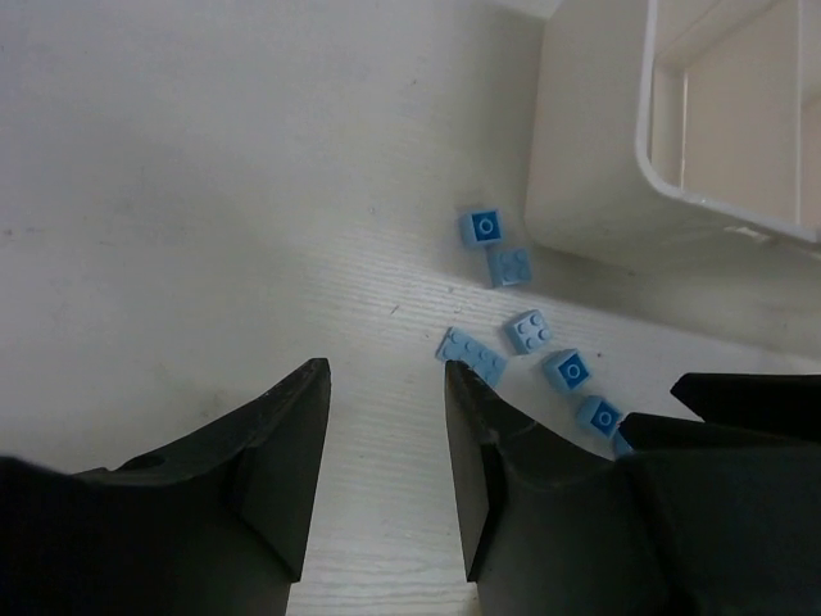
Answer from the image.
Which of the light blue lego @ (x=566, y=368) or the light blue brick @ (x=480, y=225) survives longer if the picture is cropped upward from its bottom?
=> the light blue brick
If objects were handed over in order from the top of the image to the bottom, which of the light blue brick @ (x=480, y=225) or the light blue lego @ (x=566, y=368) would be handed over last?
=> the light blue lego
